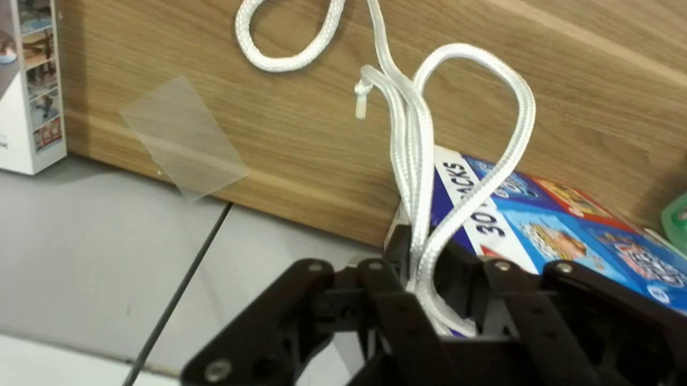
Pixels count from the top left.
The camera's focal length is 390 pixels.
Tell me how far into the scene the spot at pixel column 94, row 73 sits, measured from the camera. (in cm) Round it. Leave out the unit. 43
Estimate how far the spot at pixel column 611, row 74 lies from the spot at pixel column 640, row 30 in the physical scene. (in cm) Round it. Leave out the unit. 5
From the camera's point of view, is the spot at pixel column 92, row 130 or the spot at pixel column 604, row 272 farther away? spot at pixel column 92, row 130
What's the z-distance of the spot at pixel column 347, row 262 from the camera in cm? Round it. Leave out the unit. 52
